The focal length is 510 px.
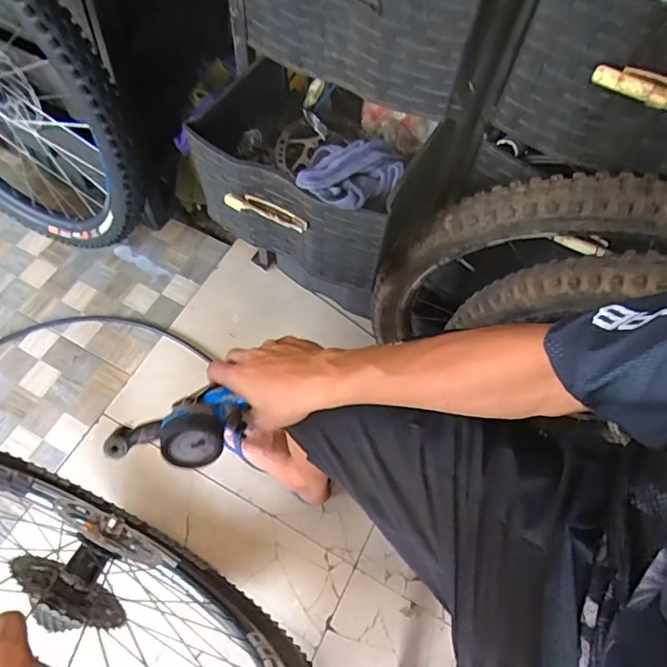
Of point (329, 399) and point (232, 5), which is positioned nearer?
point (329, 399)

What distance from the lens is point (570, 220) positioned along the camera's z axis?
1.852 ft

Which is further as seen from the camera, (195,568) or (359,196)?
(195,568)

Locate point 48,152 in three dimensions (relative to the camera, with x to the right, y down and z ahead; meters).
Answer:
(-0.599, -0.381, 1.031)

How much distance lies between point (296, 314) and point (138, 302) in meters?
0.374

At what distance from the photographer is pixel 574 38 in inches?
19.43

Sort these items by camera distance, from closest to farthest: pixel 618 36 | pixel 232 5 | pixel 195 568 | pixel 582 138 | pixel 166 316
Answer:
pixel 618 36 → pixel 582 138 → pixel 232 5 → pixel 195 568 → pixel 166 316

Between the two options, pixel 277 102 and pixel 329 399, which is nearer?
pixel 329 399

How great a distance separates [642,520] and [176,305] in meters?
1.007

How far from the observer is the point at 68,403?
1.070m

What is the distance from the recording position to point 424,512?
0.522 metres

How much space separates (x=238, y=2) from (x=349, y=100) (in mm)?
197

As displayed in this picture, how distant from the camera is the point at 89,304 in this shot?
1173 mm

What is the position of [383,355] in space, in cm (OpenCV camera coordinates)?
(4.6, 2.0, 48.1)

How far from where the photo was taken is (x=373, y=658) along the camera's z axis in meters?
0.912

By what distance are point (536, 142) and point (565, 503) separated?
0.400 meters

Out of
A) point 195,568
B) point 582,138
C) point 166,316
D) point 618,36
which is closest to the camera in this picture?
point 618,36

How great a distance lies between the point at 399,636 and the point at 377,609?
0.055 meters

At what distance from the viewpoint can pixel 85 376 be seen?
109.6 centimetres

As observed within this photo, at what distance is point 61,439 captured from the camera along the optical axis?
3.397 feet

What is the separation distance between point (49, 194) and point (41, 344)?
360 millimetres

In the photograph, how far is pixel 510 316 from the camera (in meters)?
0.672

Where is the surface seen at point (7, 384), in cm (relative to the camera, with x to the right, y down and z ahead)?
(-70.3, 10.9, 107.7)
